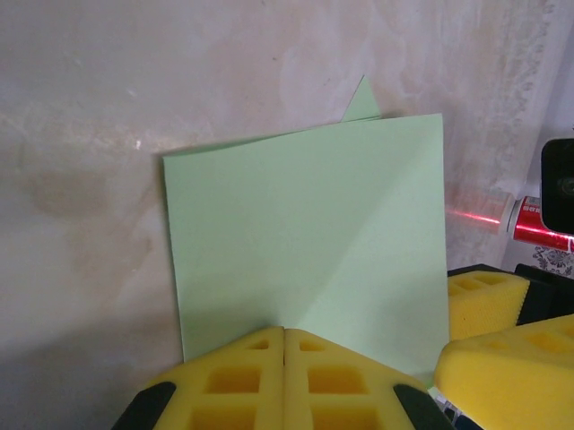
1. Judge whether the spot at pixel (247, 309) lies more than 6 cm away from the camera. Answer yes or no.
Yes.
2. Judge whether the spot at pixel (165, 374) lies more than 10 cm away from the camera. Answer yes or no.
No.
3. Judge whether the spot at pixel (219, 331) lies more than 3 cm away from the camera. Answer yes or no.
Yes.
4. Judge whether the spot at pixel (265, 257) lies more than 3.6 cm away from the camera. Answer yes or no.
Yes.
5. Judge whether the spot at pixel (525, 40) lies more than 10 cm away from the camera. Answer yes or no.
Yes.
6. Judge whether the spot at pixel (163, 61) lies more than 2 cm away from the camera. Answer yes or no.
Yes.
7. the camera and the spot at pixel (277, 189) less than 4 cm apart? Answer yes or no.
No.
